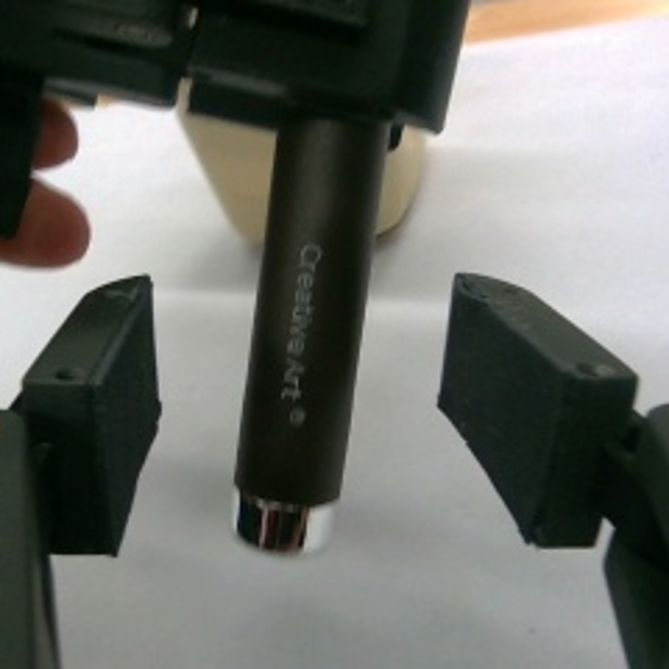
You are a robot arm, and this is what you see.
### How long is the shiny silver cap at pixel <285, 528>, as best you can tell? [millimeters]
About 16 mm

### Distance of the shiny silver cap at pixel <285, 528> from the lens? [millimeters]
About 98 mm

